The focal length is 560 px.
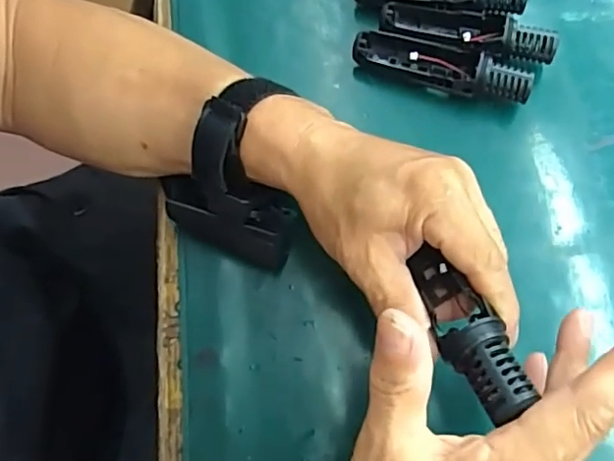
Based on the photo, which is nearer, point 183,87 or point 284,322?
point 183,87

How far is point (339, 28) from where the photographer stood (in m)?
0.402

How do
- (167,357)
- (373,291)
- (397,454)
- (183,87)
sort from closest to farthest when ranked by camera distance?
(397,454)
(373,291)
(183,87)
(167,357)

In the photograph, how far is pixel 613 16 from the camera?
0.390 m

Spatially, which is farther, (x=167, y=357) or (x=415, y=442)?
(x=167, y=357)

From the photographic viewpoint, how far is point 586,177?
35.3cm

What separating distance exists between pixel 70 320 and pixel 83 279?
0.042 meters

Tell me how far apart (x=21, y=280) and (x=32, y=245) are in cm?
4.1

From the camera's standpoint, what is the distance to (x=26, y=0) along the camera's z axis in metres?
0.336

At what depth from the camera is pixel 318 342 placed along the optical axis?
336mm

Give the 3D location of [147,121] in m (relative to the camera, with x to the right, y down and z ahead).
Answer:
(-0.084, -0.060, 0.318)

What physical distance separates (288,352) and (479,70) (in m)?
0.215

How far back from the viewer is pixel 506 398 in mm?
220

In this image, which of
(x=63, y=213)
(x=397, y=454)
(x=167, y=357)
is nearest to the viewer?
(x=397, y=454)

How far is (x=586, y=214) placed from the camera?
345 mm

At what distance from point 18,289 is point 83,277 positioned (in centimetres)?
6.1

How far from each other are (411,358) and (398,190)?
7.8 cm

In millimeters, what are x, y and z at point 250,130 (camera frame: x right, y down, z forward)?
(-27, -52, 293)

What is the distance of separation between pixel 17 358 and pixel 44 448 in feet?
0.226

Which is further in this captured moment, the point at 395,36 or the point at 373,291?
the point at 395,36

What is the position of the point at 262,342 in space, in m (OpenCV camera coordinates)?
(-0.024, 0.065, 0.339)

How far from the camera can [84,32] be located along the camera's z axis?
13.12 inches

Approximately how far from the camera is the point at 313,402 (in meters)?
0.325
